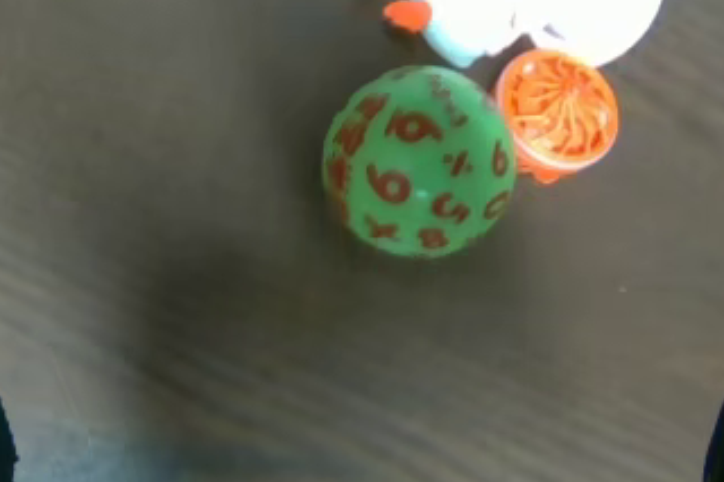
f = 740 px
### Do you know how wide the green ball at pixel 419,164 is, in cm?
6.1cm

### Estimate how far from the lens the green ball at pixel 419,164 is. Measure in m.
0.228m

